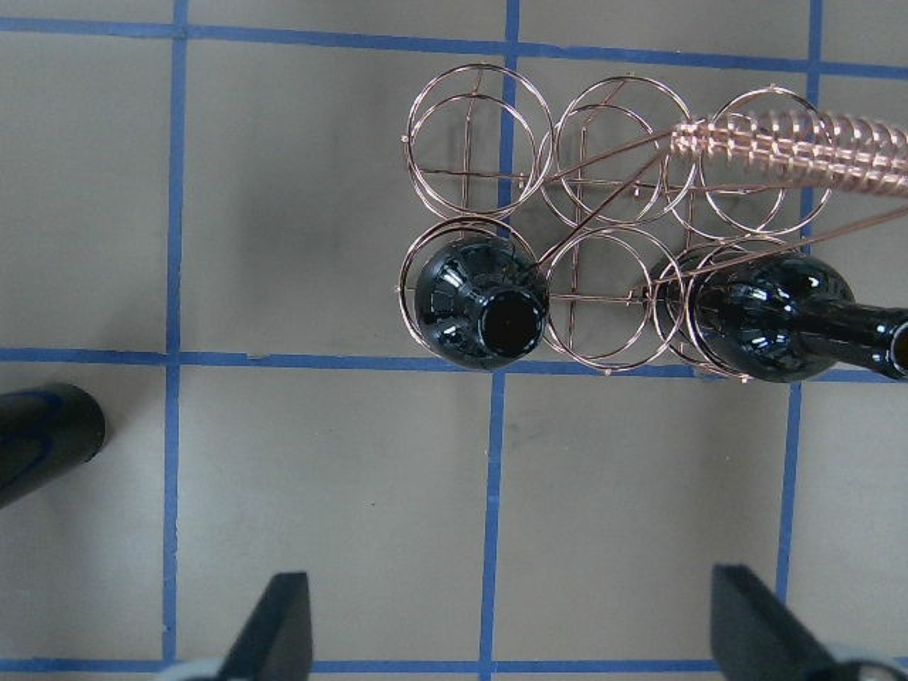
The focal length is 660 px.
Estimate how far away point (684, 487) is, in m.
0.52
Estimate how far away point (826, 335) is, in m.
0.30
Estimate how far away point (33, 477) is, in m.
0.40
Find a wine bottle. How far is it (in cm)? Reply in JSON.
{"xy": [474, 336], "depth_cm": 25.3}
